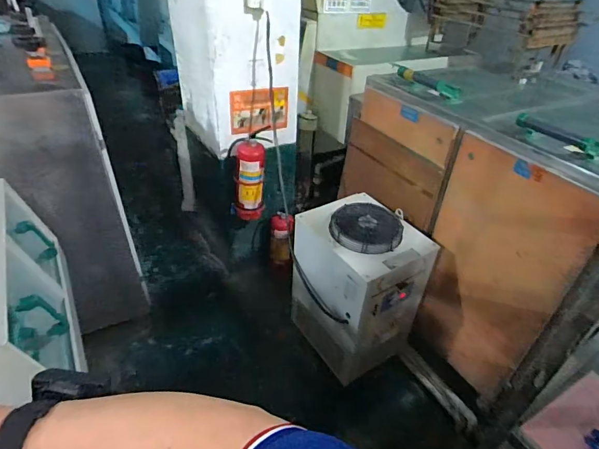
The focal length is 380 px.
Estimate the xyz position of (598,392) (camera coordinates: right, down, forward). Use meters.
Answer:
(0.740, 0.416, 0.889)

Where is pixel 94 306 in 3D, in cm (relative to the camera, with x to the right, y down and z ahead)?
(-95.1, 39.1, 180.8)

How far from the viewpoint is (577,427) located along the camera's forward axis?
816mm

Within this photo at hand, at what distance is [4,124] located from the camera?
1377 millimetres

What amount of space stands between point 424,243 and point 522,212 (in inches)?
14.24

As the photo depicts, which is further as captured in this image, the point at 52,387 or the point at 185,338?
the point at 185,338

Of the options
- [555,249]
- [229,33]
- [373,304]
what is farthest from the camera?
[229,33]

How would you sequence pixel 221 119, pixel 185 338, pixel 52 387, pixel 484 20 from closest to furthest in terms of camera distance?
pixel 52 387
pixel 221 119
pixel 185 338
pixel 484 20

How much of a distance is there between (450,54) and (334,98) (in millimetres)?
720

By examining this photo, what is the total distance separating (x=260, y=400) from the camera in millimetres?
2024

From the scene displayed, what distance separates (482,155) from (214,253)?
1775 millimetres

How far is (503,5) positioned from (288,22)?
4.263ft

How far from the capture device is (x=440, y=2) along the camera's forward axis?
7.184 feet

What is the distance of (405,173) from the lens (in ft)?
5.553

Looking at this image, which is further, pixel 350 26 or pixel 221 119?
pixel 350 26

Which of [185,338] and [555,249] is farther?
[185,338]

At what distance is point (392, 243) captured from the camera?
4.745ft

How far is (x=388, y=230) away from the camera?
58.44 inches

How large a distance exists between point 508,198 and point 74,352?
1443 mm

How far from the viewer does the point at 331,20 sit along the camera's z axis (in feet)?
6.901

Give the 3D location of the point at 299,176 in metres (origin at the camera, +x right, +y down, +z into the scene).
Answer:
(0.007, -0.318, 2.603)

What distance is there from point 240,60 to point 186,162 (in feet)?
2.930

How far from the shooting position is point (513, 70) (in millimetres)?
1849
